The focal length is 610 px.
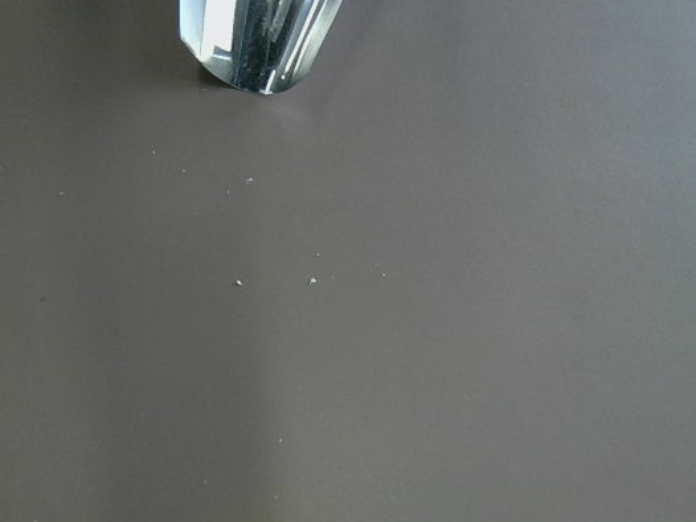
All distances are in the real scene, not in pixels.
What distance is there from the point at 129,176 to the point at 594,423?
0.926ft

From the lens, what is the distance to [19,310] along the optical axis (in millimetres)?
334

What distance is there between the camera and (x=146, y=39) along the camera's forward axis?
0.326m

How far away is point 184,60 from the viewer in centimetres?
32.6

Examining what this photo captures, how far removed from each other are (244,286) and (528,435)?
172mm

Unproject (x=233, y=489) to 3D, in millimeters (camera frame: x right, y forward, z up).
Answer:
(-61, 335, -123)

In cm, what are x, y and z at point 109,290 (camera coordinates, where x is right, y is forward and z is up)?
(-12.8, 33.2, -1.6)

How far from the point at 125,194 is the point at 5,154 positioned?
0.068 meters

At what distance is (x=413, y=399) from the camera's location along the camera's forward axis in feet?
1.084

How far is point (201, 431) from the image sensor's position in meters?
0.334

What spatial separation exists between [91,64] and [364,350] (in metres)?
0.212

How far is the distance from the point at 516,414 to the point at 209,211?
19.7 centimetres

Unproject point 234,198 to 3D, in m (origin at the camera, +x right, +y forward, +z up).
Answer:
(-0.061, 0.328, 0.034)

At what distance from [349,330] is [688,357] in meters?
0.181

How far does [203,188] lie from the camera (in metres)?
0.329

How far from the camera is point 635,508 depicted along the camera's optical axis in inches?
12.97

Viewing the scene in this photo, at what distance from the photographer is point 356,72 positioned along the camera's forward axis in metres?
0.323

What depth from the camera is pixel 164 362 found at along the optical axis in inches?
13.12
